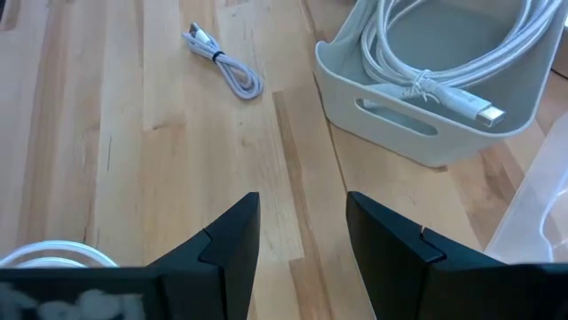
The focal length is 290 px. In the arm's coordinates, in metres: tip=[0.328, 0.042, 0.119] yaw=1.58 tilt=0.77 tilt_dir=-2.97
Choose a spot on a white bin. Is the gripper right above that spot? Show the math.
White bin: at (453, 29)
Spot straight below the gripper: (322, 245)
Gap right in the picture ≈ 0.138 m
Gap up in the picture ≈ 0.206 m
Picture right, in the arm's axes = (cos(yaw), sin(yaw)) = (cos(1.58), sin(1.58)) = (-0.009, 1.000)
Picture up, in the arm's axes = (-sin(yaw), cos(yaw)) = (-1.000, -0.009)
Move = gap right × picture right + gap up × picture up = 0.138 × (-0.009, 1.000) + 0.206 × (-1.000, -0.009) = (-0.207, 0.136) m
Target = tip + move = (0.328, 0.042) + (-0.207, 0.136) = (0.121, 0.178) m
Distance to move = √((-0.207)² + 0.136²) = 0.248 m
Lined up (within 0.02 m)? 0.248 ≥ 0.02, so no
